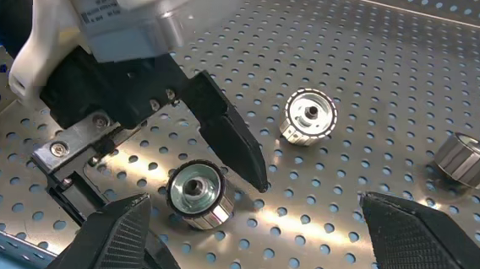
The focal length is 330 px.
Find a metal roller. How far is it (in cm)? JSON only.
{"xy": [463, 158], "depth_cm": 24.8}
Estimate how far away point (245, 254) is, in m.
0.229
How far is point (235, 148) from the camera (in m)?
0.198
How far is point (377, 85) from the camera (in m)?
0.347
